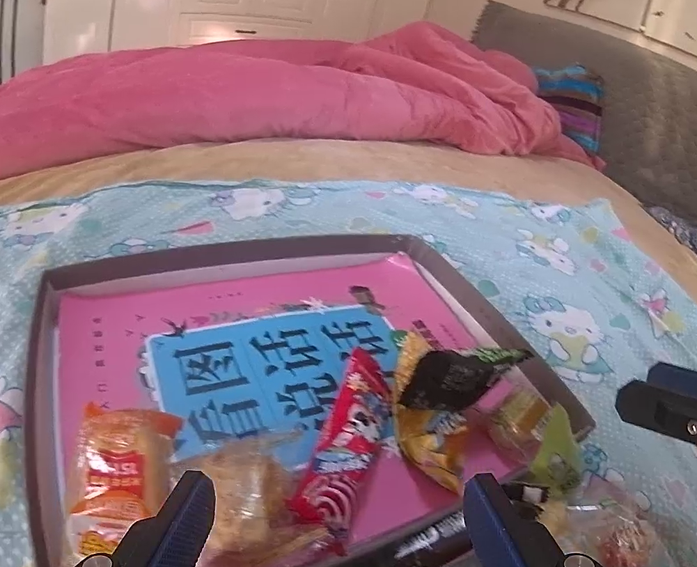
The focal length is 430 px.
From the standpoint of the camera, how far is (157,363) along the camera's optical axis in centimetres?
23.0

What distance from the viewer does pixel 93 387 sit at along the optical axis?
20.2 cm

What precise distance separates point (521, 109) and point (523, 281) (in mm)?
818

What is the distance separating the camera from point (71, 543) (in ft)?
0.362

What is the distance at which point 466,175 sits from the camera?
2.295ft

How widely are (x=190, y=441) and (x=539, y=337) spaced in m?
0.290

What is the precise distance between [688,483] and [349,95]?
0.725m

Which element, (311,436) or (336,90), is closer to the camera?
(311,436)

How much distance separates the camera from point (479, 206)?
564mm

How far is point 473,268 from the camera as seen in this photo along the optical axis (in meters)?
0.404

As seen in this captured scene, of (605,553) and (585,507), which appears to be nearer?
(605,553)

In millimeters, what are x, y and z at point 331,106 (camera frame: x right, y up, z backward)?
(-28, 301, -684)

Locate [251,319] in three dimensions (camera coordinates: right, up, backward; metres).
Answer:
(-0.064, -0.023, -0.279)

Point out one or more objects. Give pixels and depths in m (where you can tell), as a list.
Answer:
- orange packet (114, 467): 0.147 m
- clear-wrapped pastry (248, 494)
- black packet (450, 377): 0.205 m
- grey tray (44, 389): 0.181 m
- red packet (345, 453): 0.184 m

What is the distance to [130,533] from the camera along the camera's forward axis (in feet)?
0.238

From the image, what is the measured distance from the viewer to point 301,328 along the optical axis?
0.282 meters

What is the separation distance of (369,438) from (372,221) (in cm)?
28.9

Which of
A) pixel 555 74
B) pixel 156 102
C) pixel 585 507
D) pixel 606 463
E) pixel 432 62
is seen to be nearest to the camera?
pixel 585 507
